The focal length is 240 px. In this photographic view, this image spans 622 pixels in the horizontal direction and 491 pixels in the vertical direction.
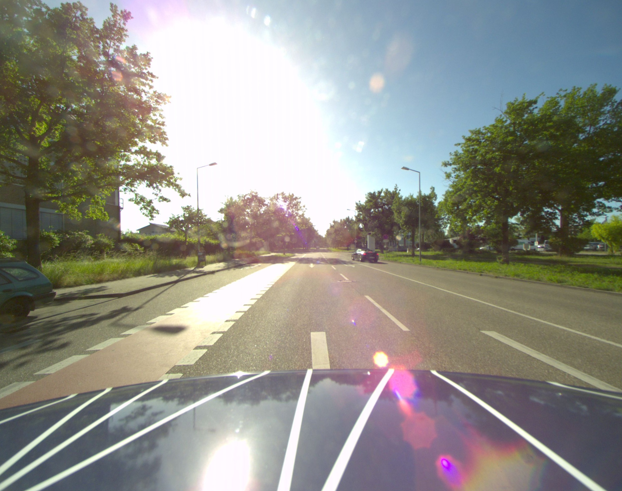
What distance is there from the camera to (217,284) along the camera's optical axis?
1148 centimetres

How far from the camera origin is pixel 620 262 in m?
15.8

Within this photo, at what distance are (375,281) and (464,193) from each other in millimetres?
7561

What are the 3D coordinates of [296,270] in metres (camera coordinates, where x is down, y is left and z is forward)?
(1.77, 1.01, 16.99)

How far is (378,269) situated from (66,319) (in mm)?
15932

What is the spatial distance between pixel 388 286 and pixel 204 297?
704 cm

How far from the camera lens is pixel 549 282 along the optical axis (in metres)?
10.1

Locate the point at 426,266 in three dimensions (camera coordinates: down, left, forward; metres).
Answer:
(1.70, -9.18, 19.07)

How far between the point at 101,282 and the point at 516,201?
19.9m

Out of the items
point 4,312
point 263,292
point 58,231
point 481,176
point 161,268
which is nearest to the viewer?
point 4,312

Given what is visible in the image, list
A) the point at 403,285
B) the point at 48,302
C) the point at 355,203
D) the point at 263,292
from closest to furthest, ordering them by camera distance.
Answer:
the point at 48,302, the point at 263,292, the point at 403,285, the point at 355,203

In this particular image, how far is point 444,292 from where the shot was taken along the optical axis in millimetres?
8670

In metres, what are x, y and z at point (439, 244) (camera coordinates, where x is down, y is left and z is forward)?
(-0.11, -21.07, 39.39)

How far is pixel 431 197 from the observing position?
1017 inches

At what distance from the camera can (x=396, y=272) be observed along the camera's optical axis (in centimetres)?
1532

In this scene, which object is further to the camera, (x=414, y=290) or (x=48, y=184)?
(x=48, y=184)

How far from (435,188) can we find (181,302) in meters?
26.7

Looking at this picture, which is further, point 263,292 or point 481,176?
point 481,176

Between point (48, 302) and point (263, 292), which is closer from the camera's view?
point (48, 302)

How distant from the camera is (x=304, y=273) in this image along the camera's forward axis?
48.5 feet

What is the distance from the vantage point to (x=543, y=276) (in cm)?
1129

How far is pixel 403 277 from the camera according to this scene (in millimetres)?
12961

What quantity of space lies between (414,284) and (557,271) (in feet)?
26.9
